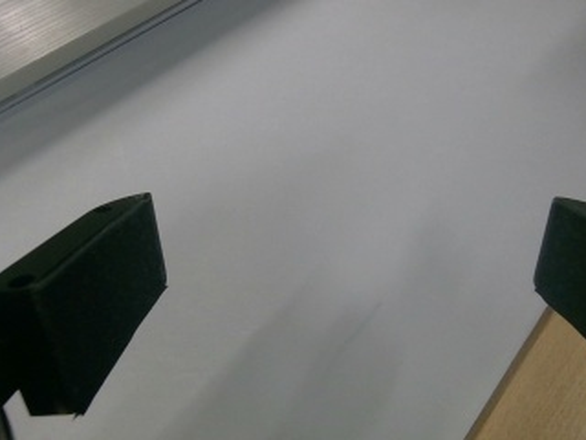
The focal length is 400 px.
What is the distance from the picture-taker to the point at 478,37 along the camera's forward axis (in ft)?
0.701

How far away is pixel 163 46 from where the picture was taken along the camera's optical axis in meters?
0.231

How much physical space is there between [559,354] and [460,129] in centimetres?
10.4

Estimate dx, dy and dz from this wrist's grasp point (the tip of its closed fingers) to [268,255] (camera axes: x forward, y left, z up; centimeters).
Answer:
(4.4, 2.7, -1.2)

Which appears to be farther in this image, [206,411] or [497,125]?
[497,125]

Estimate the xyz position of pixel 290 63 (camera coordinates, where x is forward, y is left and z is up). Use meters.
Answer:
(0.214, 0.001, 0.084)

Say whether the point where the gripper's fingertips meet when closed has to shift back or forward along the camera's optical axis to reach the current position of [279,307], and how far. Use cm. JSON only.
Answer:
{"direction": "forward", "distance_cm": 3.2}

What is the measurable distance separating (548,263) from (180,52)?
21.3 cm

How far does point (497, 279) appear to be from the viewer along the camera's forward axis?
140mm

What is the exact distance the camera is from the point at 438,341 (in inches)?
5.15

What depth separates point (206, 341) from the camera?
5.45 inches

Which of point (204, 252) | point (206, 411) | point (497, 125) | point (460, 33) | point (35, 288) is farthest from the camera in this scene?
point (460, 33)

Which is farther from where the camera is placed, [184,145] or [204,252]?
[184,145]

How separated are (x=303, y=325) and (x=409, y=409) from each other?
0.142ft

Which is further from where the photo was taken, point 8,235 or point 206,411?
point 8,235

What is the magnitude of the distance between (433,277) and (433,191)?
4.0 centimetres

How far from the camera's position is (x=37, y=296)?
0.064 m

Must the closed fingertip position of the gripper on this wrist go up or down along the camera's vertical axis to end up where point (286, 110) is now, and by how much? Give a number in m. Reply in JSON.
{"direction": "up", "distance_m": 0.055}

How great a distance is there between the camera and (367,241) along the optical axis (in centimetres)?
15.4

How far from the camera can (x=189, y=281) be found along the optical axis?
0.152 m

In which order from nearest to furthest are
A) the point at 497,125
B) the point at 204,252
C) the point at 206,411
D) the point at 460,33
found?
the point at 206,411 → the point at 204,252 → the point at 497,125 → the point at 460,33

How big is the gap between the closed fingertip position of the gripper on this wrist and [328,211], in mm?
52

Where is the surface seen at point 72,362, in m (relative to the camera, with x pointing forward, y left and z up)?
(0.070, 0.037, -0.024)

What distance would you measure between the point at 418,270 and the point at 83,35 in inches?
8.14

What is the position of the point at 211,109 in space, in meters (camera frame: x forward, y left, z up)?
(0.200, 0.040, 0.055)

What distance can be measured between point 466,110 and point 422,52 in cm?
4.8

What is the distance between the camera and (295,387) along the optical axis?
0.419 feet
